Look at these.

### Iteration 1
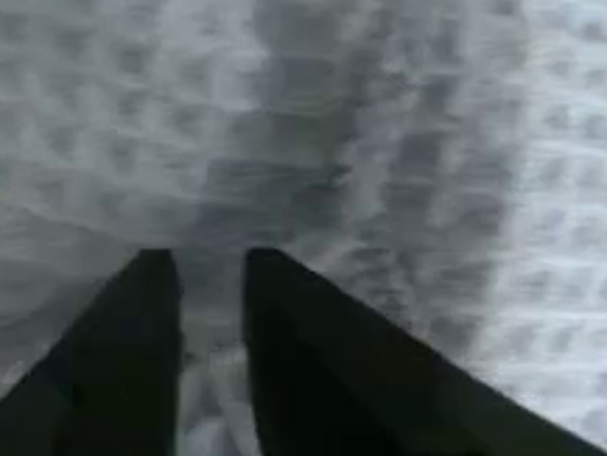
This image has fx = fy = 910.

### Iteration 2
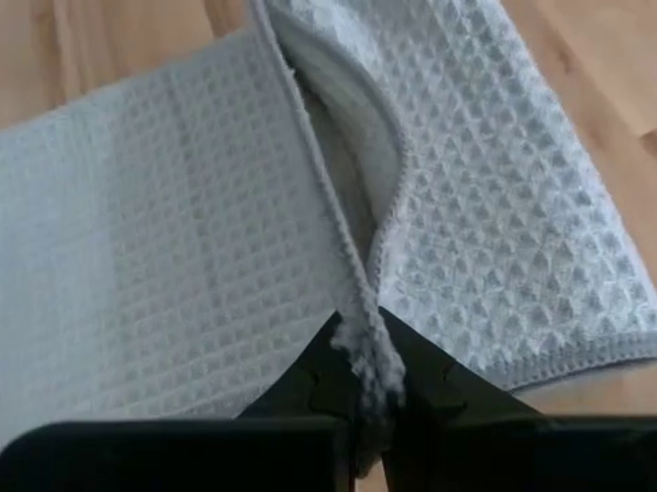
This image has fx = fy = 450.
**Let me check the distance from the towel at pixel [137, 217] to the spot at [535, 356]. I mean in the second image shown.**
Close to 16.6 cm.

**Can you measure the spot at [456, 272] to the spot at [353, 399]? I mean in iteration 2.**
I get 9.1 cm.

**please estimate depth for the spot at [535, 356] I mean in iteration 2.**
13.2 cm from the camera.

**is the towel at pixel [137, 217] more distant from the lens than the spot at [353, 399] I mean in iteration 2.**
Yes

